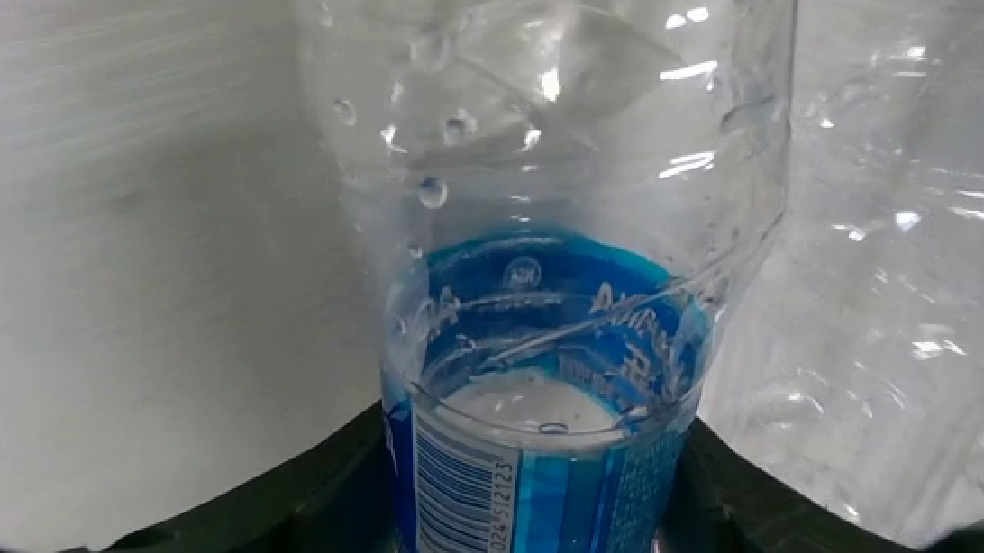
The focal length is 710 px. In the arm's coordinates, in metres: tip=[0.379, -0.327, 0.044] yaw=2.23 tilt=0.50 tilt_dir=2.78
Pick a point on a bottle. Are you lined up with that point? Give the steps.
Bottle: pixel (583, 26)
Where the gripper would land: (534, 410)
Gap right in the picture ≈ 0.020 m
Gap up in the picture ≈ 0.071 m
Picture right, in the arm's axes = (cos(yaw), sin(yaw)) = (cos(2.23), sin(2.23)) = (-0.612, 0.790)
Picture up, in the arm's axes = (-sin(yaw), cos(yaw)) = (-0.790, -0.612)
Move = gap right · picture right + gap up · picture up = 0.020 · (-0.612, 0.790) + 0.071 · (-0.790, -0.612) = (-0.068, -0.028) m
New position = tip + move = (0.379, -0.327) + (-0.068, -0.028) = (0.311, -0.355) m
Length of the move = √((-0.068)² + (-0.028)²) = 0.074 m
Lined up (within 0.02 m)? 0.074 ≥ 0.02, so no
